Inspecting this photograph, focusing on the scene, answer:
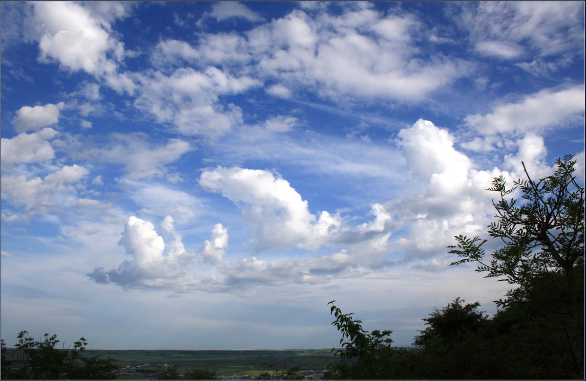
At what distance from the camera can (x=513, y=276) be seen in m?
7.31

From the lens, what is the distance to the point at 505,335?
10.9 meters

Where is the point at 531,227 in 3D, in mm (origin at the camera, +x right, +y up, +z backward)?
(5074, -781, -7215)

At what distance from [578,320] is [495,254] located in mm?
1806

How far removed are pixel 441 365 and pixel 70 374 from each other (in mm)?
9220

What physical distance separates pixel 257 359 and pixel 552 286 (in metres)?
8.91

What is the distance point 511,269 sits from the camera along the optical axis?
726 cm

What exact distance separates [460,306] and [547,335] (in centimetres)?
2377

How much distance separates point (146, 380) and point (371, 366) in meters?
5.05

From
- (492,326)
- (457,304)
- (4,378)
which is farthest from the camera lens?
(457,304)

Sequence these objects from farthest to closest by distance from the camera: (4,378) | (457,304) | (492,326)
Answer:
(457,304) → (492,326) → (4,378)

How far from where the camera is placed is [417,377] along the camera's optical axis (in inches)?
310

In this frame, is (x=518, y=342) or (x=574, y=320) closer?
(x=574, y=320)

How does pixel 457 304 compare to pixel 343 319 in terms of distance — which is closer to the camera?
pixel 343 319

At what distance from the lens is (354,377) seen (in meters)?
7.78

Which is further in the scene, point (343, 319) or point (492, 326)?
point (492, 326)

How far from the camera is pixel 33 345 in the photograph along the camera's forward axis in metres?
9.12

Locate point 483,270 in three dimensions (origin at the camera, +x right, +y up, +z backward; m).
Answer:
(4.30, -1.81, -7.65)

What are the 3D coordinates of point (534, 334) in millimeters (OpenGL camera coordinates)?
(5842, -3466, -8172)

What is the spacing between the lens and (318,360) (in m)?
9.86

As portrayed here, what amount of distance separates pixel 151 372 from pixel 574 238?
9971 millimetres

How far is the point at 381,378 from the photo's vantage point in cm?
759

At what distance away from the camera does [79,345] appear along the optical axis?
31.6 feet
